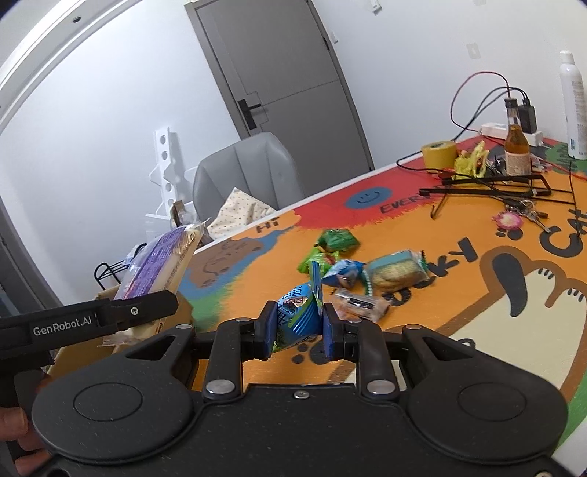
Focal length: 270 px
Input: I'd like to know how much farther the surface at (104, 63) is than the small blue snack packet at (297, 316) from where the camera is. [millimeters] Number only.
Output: 1253
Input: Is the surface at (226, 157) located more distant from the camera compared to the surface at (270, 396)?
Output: yes
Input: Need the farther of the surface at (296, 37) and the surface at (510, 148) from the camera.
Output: surface at (296, 37)
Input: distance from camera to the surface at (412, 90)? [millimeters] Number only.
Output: 1089
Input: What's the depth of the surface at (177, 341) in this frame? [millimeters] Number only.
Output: 78
